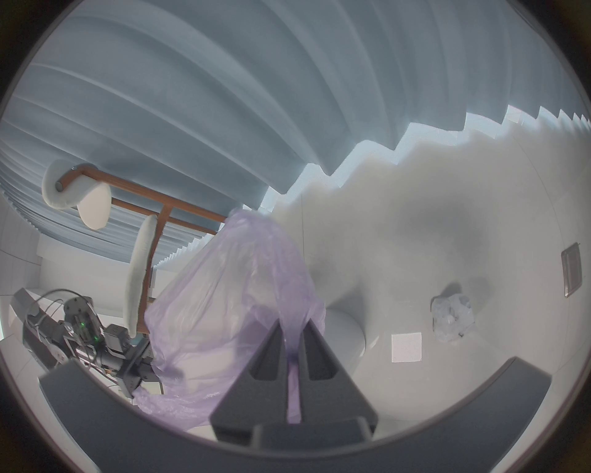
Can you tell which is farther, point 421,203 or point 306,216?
point 306,216

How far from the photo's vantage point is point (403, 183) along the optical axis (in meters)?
0.365

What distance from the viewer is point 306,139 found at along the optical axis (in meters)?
0.358

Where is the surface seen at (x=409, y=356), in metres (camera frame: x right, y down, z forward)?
(0.262, 0.273, 0.262)

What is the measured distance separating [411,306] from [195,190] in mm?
822

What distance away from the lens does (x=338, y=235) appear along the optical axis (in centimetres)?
45.5

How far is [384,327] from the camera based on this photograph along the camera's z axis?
1.051 feet

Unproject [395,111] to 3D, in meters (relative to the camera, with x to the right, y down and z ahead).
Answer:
(0.231, -0.289, 0.267)

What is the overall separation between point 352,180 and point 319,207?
0.442 feet

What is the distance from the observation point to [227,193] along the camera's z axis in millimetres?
565

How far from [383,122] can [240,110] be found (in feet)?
1.179

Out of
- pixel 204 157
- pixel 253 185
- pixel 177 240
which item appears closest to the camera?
pixel 204 157

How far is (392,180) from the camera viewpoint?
38.6cm

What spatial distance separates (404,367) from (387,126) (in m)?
0.581

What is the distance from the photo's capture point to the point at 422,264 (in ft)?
0.991

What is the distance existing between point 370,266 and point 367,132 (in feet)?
1.219

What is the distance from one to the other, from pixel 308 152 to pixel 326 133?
7.7cm

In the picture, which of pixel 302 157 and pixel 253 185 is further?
pixel 253 185

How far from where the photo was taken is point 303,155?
1.584 ft

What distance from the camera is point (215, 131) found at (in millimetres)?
334

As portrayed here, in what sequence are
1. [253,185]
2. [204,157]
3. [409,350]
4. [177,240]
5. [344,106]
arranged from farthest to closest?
[177,240], [253,185], [204,157], [344,106], [409,350]

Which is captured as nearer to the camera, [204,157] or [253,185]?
[204,157]

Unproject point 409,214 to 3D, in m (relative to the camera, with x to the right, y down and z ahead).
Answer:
(0.285, -0.058, 0.344)
